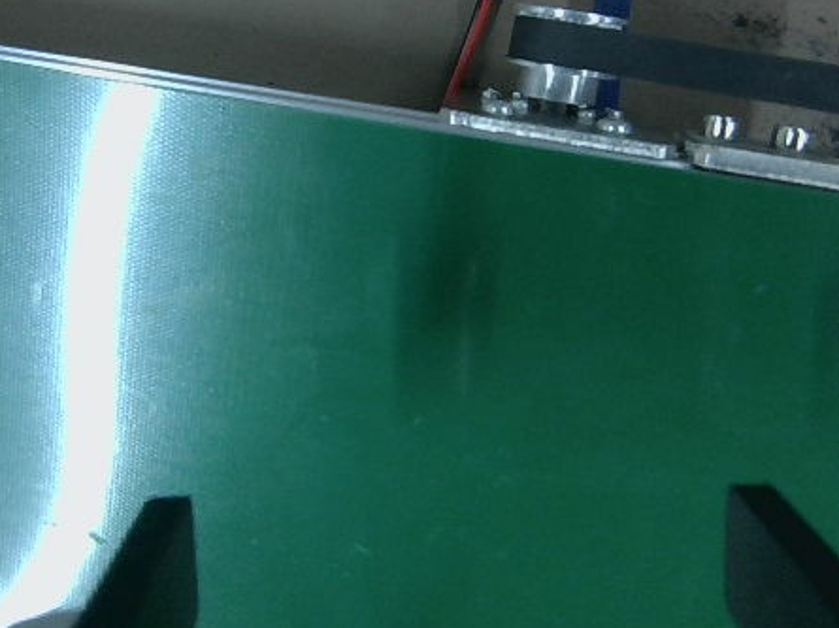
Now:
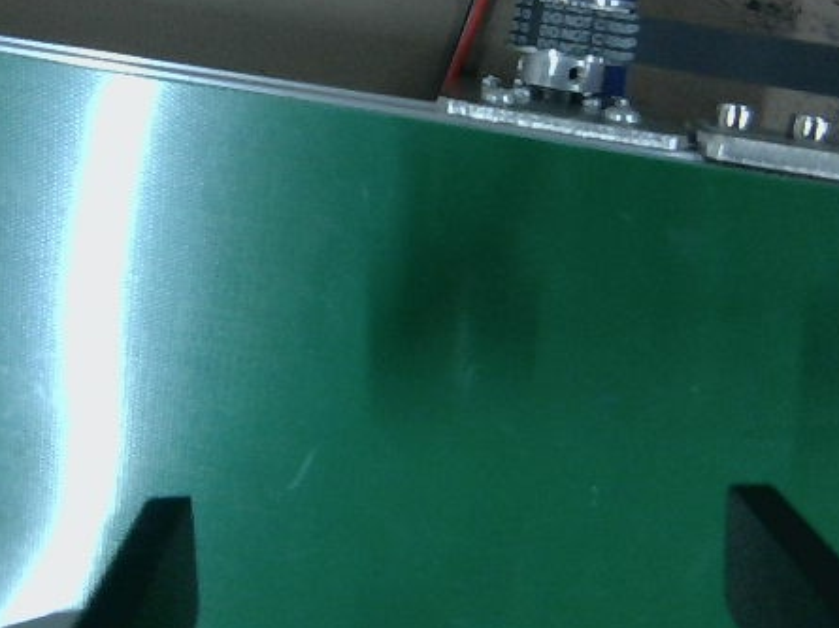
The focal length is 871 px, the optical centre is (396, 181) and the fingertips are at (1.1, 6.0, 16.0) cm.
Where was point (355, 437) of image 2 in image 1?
[357, 434]
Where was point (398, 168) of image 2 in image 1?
[400, 175]
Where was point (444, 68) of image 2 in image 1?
[445, 81]
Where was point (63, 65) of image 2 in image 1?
[67, 74]
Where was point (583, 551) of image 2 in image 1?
[581, 547]
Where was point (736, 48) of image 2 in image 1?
[722, 63]
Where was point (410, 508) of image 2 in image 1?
[411, 503]
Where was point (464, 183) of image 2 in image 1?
[465, 190]
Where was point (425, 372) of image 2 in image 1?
[423, 372]
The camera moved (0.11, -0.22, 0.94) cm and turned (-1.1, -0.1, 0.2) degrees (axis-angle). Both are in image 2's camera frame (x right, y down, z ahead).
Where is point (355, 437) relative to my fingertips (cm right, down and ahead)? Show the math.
In image 1: (357, 434)
Lens distortion: small
Corrected for the turn = (357, 434) rotated by (1.1, 0.1, -0.2) degrees = (360, 416)
Parallax in y = 416 − 437 = -21 px
Pixels from centre = 416 − 181 = 235 px
Depth = (focal length × move down − pixels from centre × move ahead) ÷ parallax = (871 × (-0.22) − 235 × 0.94) ÷ (-21) = (-191.62 − 220.9) ÷ (-21) = -412.52 ÷ (-21) = 19.6 cm
Right of the camera = (x − centre x) × depth ÷ focal length = (355 − 396) × 19.6 ÷ 871 = -0.9 cm
Down from the camera = (y − centre y) × depth ÷ focal length = (437 − 181) × 19.6 ÷ 871 = 5.8 cm
From the fingertips = (right, down, depth) − fingertips = (-0.9, 5.8, 19.6) − (1.1, 6.0, 16.0) = (-2.0, -0.2, 3.6) cm
If I closed now, would that point be between the fingertips? no
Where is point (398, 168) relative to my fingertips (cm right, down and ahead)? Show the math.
In image 1: (400, 175)
Lens distortion: small
Corrected for the turn = (400, 175) rotated by (1.1, 0.1, -0.2) degrees = (401, 158)
Parallax in y = 158 − 168 = -10 px
Pixels from centre = 158 − 181 = -23 px
Depth = (focal length × move down − pixels from centre × move ahead) ÷ parallax = (871 × (-0.22) − (-23) × 0.94) ÷ (-10) = (-191.62 − (-21.62)) ÷ (-10) = -170 ÷ (-10) = 17.0 cm
Right of the camera = (x − centre x) × depth ÷ focal length = (398 − 396) × 17.0 ÷ 871 = 0.0 cm
Down from the camera = (y − centre y) × depth ÷ focal length = (168 − 181) × 17.0 ÷ 871 = -0.3 cm
From the fingertips = (right, down, depth) − fingertips = (0.0, -0.3, 17.0) − (1.1, 6.0, 16.0) = (-1.1, -6.3, 1.0) cm
If I closed now, would that point be between the fingertips? no
